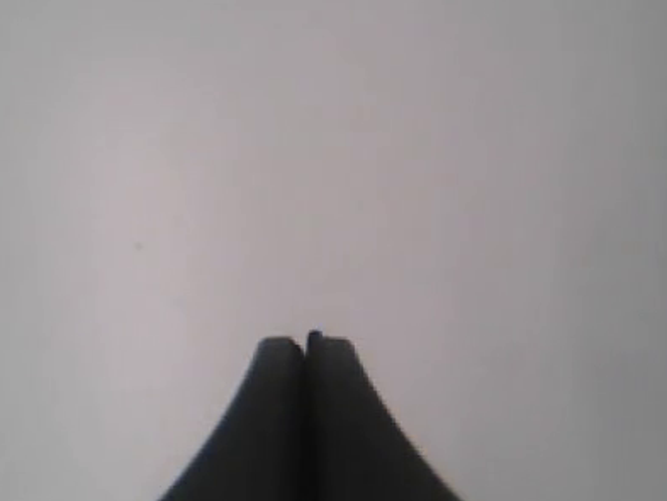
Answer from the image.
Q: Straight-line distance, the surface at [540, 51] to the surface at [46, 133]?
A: That's roughly 19.5 cm.
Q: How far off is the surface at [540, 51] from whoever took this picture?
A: The surface at [540, 51] sits about 31.4 cm away.
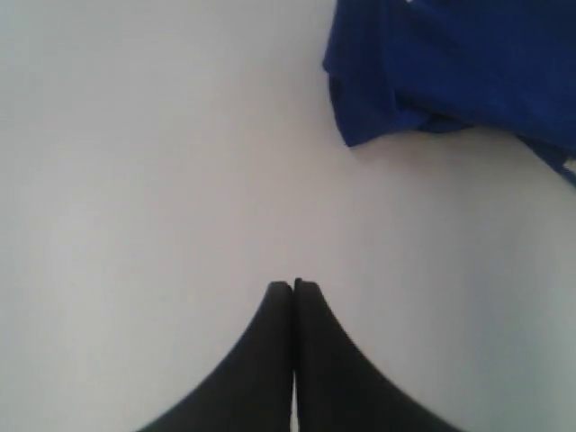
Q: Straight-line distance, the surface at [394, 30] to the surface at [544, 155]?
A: That's roughly 13.4 cm.
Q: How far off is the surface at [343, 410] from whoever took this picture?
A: The surface at [343, 410] sits about 6.3 cm away.
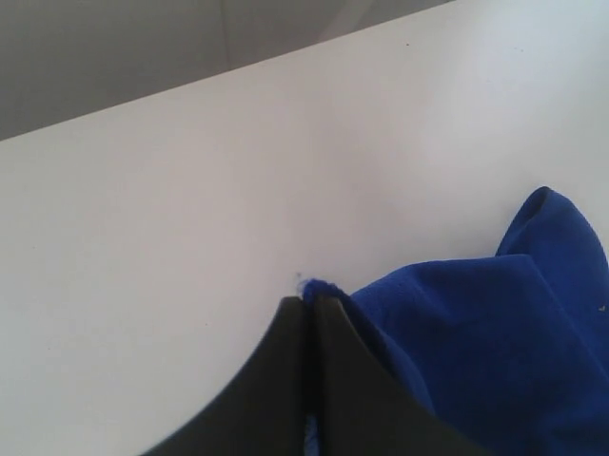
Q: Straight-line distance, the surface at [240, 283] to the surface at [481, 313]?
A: That's roughly 18.3 cm.
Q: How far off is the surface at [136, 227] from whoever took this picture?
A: The surface at [136, 227] sits about 40.5 cm away.
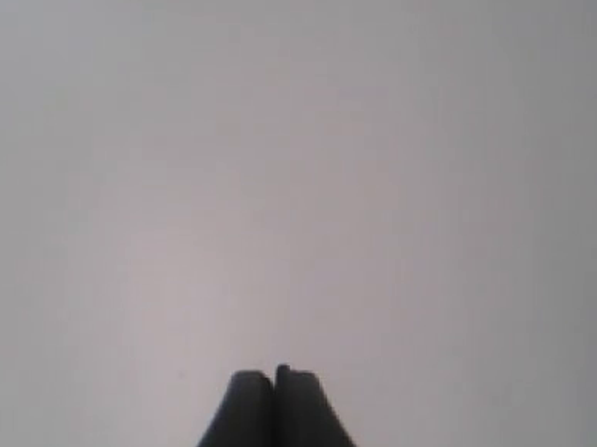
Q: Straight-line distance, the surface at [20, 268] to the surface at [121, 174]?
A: That's roughly 6.5 cm.
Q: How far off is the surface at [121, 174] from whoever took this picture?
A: The surface at [121, 174] sits about 35.4 cm away.
